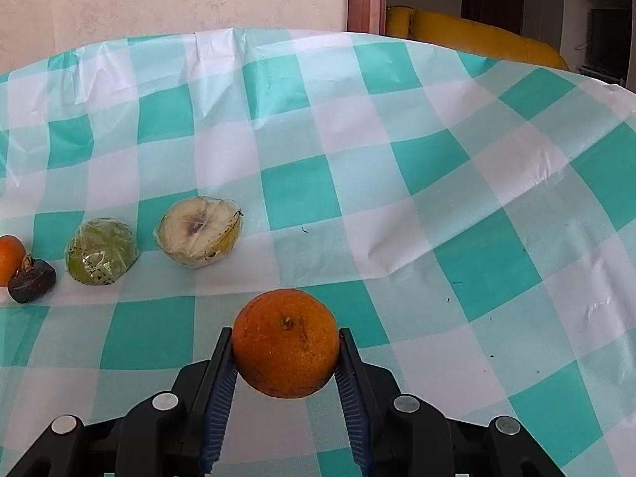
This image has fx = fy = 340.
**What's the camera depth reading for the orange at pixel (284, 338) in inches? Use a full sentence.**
The photo places the orange at pixel (284, 338) at a depth of 3.9 inches.

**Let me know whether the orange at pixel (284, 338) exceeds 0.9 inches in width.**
yes

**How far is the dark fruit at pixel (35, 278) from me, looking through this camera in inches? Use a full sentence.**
In camera coordinates, the dark fruit at pixel (35, 278) has a depth of 7.9 inches.

